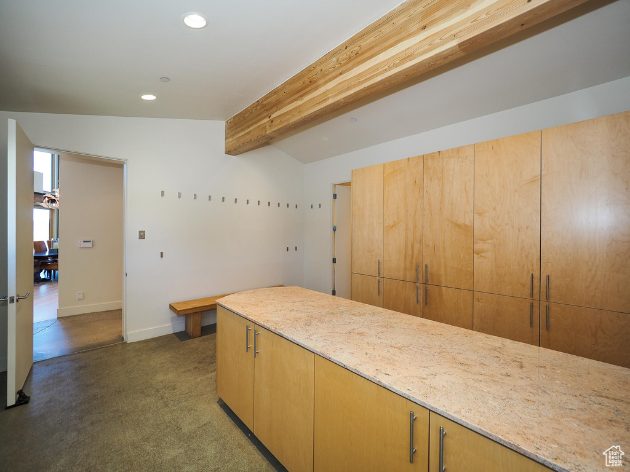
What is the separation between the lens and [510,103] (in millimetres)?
2850

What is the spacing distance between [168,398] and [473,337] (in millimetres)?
2453

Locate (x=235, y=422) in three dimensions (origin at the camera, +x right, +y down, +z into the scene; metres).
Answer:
(-0.60, 1.41, 2.12)

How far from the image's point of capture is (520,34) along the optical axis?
6.89ft

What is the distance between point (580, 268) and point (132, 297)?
4608mm

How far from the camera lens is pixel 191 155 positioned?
4074 millimetres

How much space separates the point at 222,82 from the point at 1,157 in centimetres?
235

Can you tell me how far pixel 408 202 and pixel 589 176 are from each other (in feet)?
4.78

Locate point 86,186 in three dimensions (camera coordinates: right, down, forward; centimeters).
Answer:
(-384, -83, 473)

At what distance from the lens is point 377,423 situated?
3.64 feet

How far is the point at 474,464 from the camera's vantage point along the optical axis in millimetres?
845

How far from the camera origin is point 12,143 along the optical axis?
217 cm

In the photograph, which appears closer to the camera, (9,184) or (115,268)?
(9,184)

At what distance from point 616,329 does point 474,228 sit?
1.16 m

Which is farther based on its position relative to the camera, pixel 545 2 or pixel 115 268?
pixel 115 268

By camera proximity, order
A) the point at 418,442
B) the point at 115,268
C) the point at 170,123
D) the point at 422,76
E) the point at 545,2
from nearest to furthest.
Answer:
the point at 418,442, the point at 545,2, the point at 422,76, the point at 170,123, the point at 115,268

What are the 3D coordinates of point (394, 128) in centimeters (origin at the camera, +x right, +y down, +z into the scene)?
(105, -142, 372)

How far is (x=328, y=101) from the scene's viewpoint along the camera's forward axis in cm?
238

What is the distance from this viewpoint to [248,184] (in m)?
4.73

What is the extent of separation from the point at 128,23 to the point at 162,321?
3.39 m

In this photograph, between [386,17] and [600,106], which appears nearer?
[386,17]

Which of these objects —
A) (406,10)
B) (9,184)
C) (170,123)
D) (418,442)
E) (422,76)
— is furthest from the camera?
(170,123)

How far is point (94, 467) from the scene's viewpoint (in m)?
1.72
